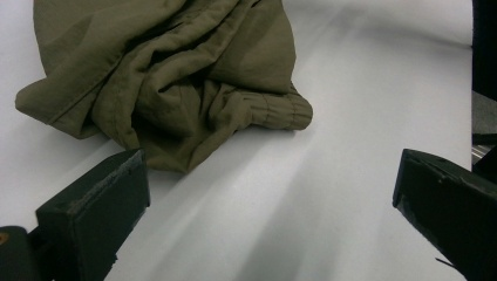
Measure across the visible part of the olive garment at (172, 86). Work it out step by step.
Real size ≈ 12.7 cm
Opposite edges: (28, 86), (292, 86)
Size in pixels = 292 - 28 = 264 px
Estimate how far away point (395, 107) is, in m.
0.209
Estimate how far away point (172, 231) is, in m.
0.123
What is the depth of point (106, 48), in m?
0.098
